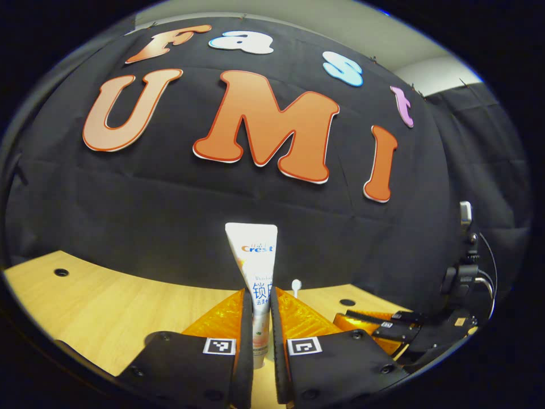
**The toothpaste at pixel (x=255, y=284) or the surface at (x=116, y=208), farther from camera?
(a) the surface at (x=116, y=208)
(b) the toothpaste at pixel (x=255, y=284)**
a

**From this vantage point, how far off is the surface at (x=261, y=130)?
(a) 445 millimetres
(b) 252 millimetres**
a

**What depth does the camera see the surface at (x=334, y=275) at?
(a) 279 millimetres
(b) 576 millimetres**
b

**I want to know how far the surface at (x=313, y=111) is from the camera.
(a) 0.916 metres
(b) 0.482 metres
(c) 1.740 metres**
b

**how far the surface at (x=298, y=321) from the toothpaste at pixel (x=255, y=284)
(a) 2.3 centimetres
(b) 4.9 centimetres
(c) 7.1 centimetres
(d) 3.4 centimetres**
b

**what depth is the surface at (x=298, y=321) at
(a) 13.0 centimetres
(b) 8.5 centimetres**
b

